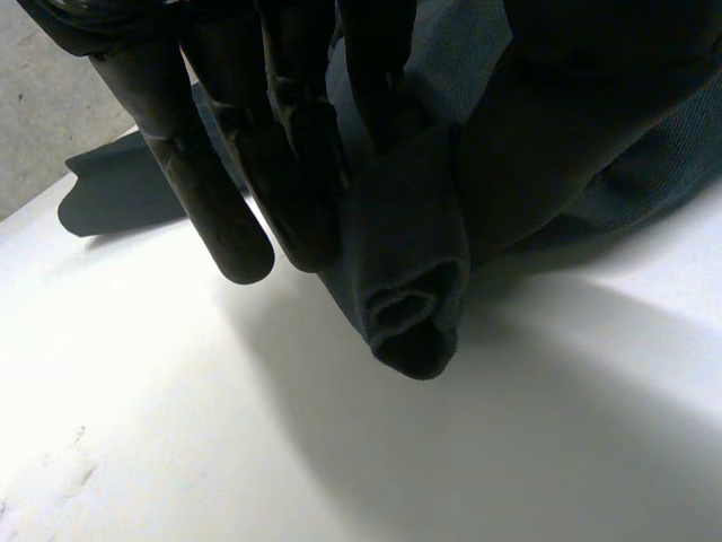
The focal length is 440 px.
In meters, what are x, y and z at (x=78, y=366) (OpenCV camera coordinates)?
(-0.127, 0.041, 0.196)

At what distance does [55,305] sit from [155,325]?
3.89 inches

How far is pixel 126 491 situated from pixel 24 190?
2.020ft

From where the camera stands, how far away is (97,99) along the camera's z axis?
600 millimetres

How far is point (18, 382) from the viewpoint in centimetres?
20.3

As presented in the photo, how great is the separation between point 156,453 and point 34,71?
621 mm

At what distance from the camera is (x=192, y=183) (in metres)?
0.12

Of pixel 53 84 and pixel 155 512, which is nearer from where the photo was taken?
pixel 155 512

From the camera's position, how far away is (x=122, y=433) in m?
0.16

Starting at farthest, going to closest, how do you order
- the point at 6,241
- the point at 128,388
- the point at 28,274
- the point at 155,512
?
the point at 6,241
the point at 28,274
the point at 128,388
the point at 155,512

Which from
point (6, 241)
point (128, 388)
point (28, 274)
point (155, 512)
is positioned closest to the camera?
point (155, 512)

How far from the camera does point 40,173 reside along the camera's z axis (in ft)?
1.94

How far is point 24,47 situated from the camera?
21.32 inches

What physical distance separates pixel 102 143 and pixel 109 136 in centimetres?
1.6

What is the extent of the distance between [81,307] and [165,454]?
0.13 meters

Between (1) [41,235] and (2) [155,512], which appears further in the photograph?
(1) [41,235]

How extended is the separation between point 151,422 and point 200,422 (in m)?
0.02

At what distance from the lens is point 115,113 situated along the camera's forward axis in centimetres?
61.6

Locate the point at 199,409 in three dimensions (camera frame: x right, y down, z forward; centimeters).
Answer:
(-5.7, 4.7, 15.4)

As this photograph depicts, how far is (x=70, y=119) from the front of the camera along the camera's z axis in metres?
0.59

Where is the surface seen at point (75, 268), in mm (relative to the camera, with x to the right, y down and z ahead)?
(-183, -4, 280)

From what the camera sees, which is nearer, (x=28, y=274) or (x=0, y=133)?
(x=28, y=274)

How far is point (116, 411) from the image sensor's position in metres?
0.17
